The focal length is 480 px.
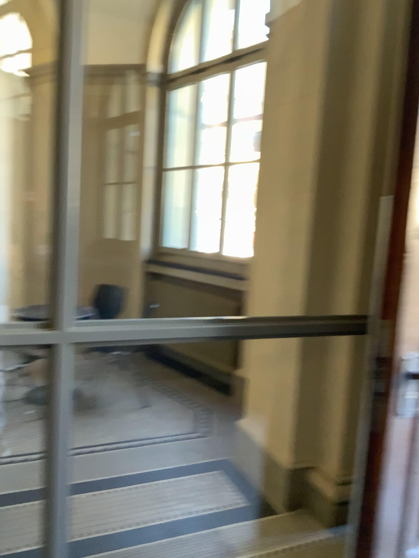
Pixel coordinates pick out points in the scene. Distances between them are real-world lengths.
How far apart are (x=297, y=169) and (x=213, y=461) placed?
187 centimetres

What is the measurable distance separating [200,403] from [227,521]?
1544 millimetres

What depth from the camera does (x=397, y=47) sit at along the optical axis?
7.67 feet

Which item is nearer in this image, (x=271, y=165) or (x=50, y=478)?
(x=50, y=478)

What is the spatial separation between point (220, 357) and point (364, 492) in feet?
10.6

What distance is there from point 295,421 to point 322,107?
1.66 m

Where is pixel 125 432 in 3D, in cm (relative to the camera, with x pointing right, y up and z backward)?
(-59, -108, -334)

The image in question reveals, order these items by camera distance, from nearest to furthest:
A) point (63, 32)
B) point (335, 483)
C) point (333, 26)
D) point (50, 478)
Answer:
point (63, 32)
point (50, 478)
point (333, 26)
point (335, 483)

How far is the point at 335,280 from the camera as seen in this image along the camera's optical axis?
8.18 ft

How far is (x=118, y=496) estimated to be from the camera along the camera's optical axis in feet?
8.54

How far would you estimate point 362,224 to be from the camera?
2.44 metres

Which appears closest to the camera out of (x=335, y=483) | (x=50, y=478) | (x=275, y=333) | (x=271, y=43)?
(x=50, y=478)

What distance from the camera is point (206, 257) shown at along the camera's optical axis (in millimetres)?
4734

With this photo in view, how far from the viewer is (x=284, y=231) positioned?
8.86 ft

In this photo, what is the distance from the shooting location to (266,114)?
2836 mm

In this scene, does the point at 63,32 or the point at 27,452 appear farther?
the point at 27,452

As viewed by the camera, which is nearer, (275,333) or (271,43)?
(275,333)

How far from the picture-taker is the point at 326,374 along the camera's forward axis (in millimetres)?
2561

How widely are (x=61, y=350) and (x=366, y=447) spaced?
105 cm

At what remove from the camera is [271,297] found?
277 cm

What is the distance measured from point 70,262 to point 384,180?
1668 millimetres

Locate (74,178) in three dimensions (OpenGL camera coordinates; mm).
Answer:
(-392, 292, -1383)

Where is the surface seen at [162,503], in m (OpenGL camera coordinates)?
(-0.25, -1.21, -2.57)
